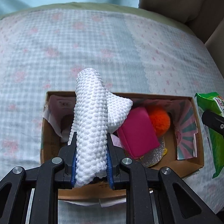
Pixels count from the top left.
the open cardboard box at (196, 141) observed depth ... 248mm.
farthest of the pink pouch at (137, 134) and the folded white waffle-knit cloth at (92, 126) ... The pink pouch.
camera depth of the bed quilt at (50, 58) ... 315mm.
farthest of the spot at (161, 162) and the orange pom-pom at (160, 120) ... The spot at (161, 162).
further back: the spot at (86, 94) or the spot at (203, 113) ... The spot at (203, 113).
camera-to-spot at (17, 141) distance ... 234mm.
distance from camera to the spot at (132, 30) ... 426mm.
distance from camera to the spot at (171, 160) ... 302mm.
